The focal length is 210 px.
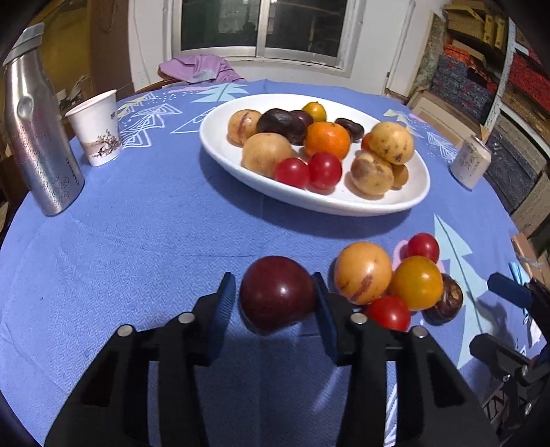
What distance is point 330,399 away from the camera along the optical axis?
0.09 meters

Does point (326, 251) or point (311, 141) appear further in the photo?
point (311, 141)

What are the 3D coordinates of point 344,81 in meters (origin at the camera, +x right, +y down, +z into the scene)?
(0.480, -0.960, 1.102)

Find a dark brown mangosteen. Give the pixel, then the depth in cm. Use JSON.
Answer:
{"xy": [445, 299], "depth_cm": 10.7}

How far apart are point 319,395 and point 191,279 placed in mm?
106

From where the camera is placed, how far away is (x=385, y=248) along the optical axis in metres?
0.16

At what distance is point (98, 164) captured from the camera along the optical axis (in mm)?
195

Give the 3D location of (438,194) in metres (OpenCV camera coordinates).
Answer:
(0.234, -0.046, 0.226)

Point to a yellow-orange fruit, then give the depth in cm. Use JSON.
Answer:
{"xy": [363, 272], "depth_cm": 11.2}

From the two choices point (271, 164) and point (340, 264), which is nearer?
point (340, 264)

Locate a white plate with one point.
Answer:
(220, 151)

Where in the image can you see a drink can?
[469,165]

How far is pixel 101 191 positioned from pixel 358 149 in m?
0.31

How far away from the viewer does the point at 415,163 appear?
20.4 cm

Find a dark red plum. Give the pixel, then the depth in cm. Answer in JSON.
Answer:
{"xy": [277, 297], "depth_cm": 9.4}

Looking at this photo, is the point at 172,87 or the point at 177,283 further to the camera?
the point at 172,87

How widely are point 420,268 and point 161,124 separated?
0.36 meters

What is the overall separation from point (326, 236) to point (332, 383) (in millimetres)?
106

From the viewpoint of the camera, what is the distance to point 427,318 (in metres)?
0.12

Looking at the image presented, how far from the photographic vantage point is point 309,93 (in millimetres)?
401

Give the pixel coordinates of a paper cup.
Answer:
(98,129)

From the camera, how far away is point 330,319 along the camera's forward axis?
3.17 inches

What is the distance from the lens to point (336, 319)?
7.9 centimetres
